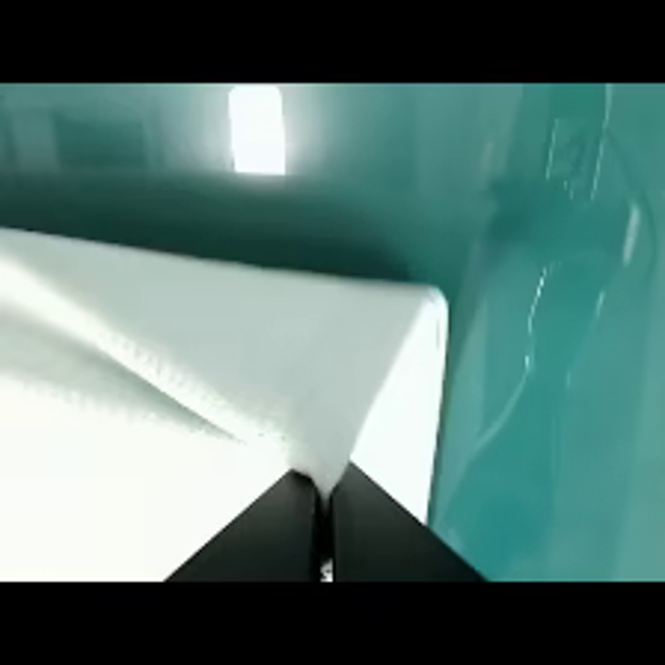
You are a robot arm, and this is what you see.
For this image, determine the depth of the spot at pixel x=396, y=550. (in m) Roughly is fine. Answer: approximately 0.12 m
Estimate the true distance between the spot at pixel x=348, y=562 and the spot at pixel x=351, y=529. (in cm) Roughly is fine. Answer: approximately 1 cm
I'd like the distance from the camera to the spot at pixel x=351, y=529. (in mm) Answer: approximately 126 mm
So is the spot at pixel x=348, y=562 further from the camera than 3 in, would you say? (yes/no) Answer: yes
